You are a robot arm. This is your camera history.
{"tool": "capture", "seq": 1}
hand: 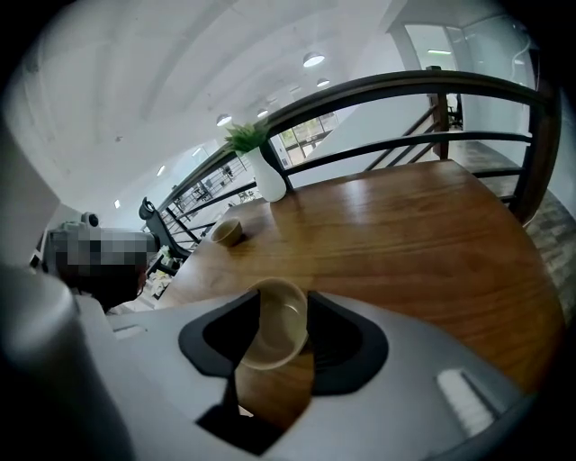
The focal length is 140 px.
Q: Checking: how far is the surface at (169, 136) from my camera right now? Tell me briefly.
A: Depth: 310.6 centimeters.
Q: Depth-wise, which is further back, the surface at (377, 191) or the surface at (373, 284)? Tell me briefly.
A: I think the surface at (377, 191).
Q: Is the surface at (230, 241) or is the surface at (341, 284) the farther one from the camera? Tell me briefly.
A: The surface at (230, 241) is the more distant one.
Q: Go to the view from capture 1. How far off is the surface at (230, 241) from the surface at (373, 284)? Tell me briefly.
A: roughly 38.9 centimeters
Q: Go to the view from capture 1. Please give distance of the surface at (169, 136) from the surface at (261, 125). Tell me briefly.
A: Around 507.8 centimeters, point to point.
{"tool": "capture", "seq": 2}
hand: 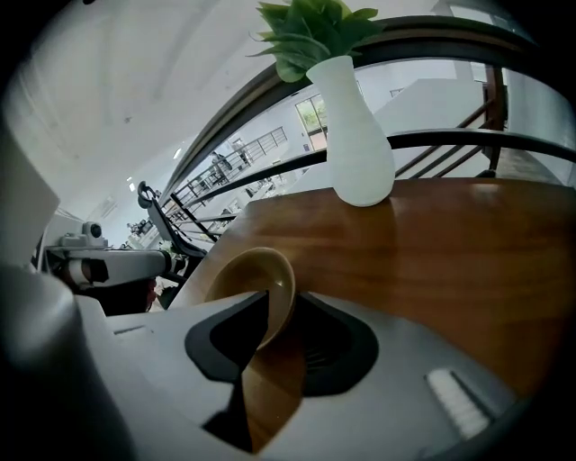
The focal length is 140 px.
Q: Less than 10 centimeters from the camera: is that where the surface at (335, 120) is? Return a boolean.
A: false
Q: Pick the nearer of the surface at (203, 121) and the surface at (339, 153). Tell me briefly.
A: The surface at (339, 153), by the look of it.
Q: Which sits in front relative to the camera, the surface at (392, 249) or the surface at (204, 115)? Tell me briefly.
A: It's the surface at (392, 249).
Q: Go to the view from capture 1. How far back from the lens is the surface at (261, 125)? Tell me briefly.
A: The surface at (261, 125) sits about 45.9 centimeters away.
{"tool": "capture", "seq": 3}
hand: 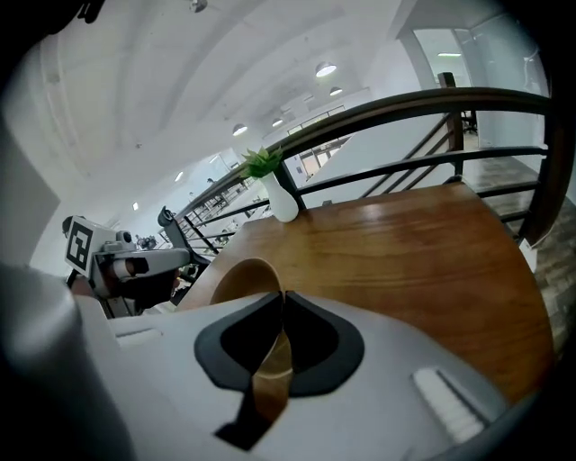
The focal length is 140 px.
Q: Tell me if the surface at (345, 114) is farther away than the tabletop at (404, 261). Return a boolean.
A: true
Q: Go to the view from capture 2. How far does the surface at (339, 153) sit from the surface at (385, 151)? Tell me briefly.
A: Close to 6.4 centimeters.
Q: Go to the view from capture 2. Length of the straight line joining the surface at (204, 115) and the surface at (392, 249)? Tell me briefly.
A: ~555.9 centimeters
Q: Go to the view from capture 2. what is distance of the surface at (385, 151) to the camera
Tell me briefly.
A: That's 14.5 centimeters.
